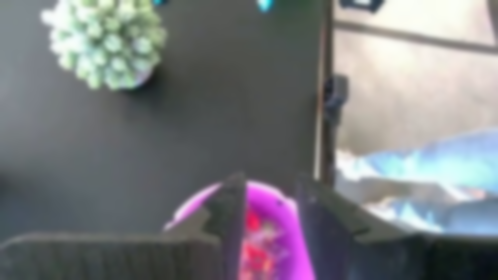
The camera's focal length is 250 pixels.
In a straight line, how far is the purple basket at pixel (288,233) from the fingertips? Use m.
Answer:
0.267 metres
